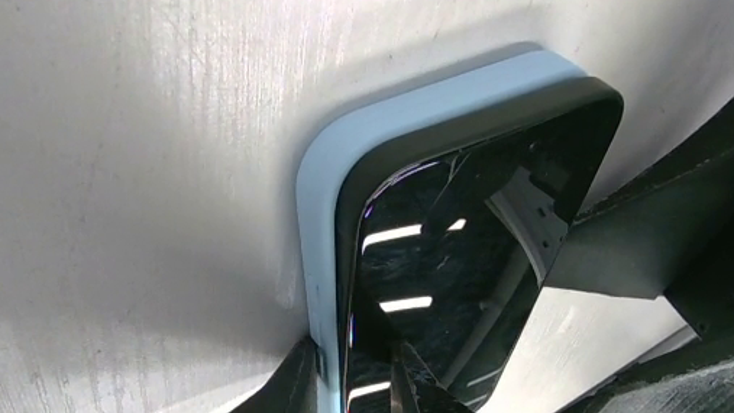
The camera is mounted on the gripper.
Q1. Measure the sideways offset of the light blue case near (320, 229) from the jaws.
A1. 0.6 cm to the left

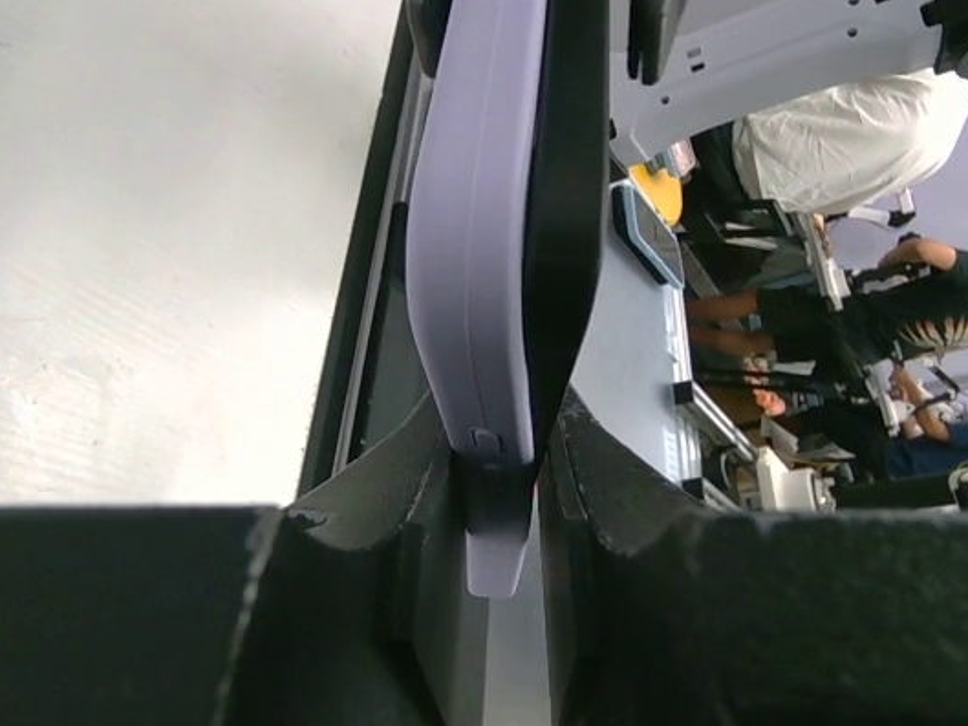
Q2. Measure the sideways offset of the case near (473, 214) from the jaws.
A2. 0.2 cm to the left

